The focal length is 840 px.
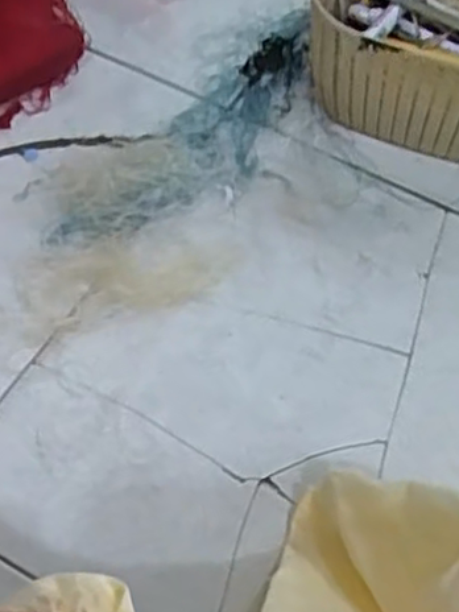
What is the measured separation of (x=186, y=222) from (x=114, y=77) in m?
0.181

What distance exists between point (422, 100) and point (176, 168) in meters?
0.195

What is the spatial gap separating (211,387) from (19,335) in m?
0.142

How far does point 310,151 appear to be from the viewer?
2.299ft

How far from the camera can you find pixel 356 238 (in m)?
0.659

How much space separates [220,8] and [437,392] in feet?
1.379

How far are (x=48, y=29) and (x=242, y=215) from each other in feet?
0.771

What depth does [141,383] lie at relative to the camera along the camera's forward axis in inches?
23.27

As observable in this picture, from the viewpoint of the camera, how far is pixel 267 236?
2.161 feet

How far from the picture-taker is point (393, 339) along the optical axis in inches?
24.17

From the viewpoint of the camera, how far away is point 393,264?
647 millimetres

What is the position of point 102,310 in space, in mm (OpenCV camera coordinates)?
(-91, 4, 612)

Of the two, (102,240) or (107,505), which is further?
(102,240)

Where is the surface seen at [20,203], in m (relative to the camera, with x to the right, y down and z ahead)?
(-0.165, -0.080, 0.678)

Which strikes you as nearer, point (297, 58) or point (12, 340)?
point (12, 340)

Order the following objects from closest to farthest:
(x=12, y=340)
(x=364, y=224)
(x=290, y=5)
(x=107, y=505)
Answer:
(x=107, y=505) → (x=12, y=340) → (x=364, y=224) → (x=290, y=5)

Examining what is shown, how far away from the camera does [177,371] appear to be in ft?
1.956

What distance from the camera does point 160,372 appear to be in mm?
596

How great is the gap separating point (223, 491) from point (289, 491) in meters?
0.044

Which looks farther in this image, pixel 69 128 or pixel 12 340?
pixel 69 128

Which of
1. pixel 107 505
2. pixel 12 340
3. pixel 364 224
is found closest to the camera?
pixel 107 505

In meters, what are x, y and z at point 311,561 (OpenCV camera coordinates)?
(0.052, 0.160, 0.523)

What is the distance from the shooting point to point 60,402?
58.1cm
